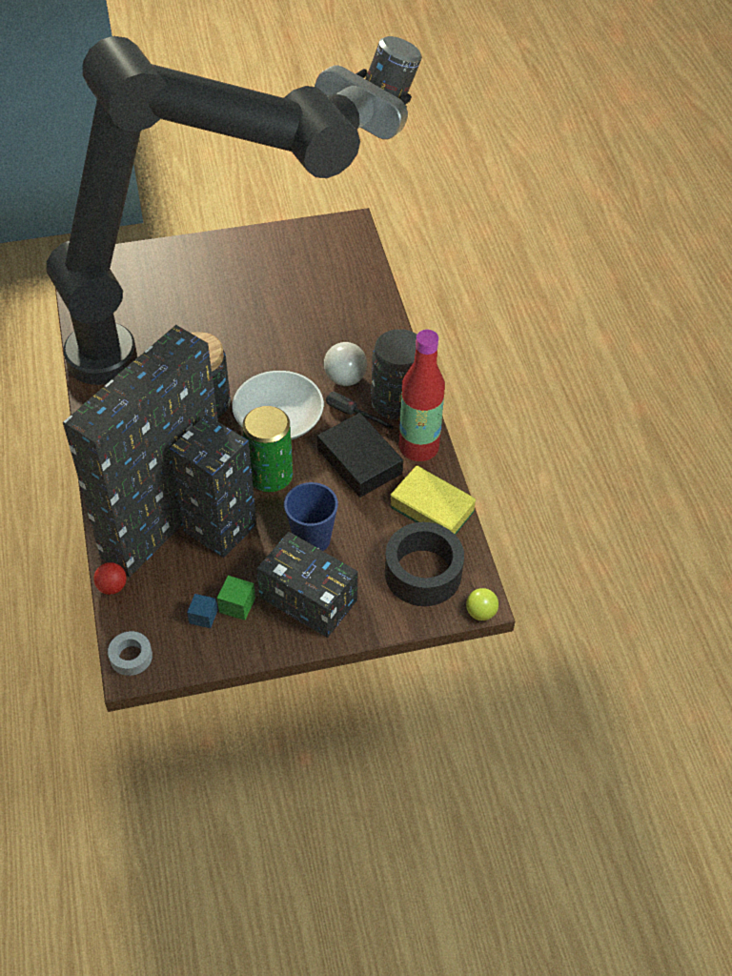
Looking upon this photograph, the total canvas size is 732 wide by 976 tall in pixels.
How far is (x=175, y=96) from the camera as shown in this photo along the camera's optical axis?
157.7cm

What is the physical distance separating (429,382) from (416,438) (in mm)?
112

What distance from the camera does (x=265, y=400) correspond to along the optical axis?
1.883 meters

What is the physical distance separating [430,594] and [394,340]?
1.277ft

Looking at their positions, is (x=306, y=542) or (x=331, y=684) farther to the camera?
(x=331, y=684)

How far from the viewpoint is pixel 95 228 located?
67.05 inches

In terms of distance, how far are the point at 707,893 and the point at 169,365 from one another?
127.8cm

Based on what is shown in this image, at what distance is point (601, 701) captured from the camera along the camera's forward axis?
2276mm

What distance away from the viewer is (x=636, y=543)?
2488 mm

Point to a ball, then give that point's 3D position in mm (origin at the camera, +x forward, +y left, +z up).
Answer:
(345, 363), at (1859, 31, 187)

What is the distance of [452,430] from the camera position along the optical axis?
8.722 feet

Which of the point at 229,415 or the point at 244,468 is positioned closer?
the point at 244,468

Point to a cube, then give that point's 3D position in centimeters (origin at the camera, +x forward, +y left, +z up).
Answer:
[202,611], at (163.0, 21.5, -16.3)

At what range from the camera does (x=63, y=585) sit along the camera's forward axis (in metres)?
2.408

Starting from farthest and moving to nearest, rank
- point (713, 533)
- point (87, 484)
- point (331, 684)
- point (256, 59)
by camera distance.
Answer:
1. point (256, 59)
2. point (713, 533)
3. point (331, 684)
4. point (87, 484)

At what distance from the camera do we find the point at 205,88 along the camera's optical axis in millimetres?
1584

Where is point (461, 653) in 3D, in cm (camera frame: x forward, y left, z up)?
(233.2, -18.1, -31.2)

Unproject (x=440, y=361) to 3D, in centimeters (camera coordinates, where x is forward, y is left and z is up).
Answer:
(277.8, -16.8, 28.4)

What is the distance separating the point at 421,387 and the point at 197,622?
0.441 metres
